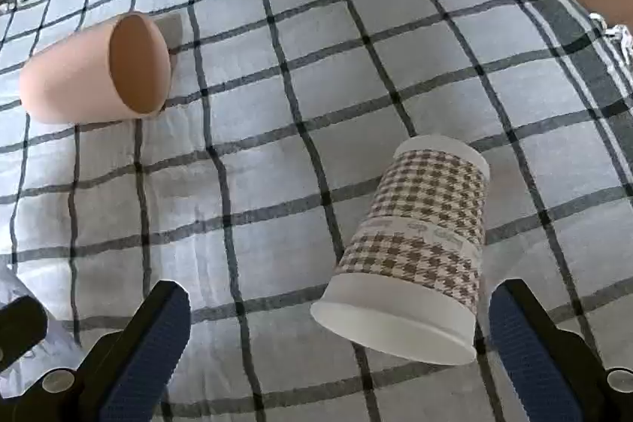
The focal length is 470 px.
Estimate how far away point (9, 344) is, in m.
0.120
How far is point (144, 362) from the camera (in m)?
0.085
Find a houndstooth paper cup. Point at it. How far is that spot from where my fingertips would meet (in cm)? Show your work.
Where the fingertips would meet: pixel (342, 291), depth ~ 12.9 cm
Houndstooth paper cup: pixel (401, 292), depth ~ 16.7 cm
Ahead = object depth - fingertip depth = 16.7 - 12.9 = 3.8 cm
Right of the fingertips ~ 2.2 cm
Down from the fingertips ~ 1.2 cm
Straight-line distance = sqrt(ahead**2 + right**2 + down**2) = sqrt(3.8**2 + 2.2**2 + 1.2**2) = 4.6 cm
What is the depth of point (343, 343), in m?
0.224
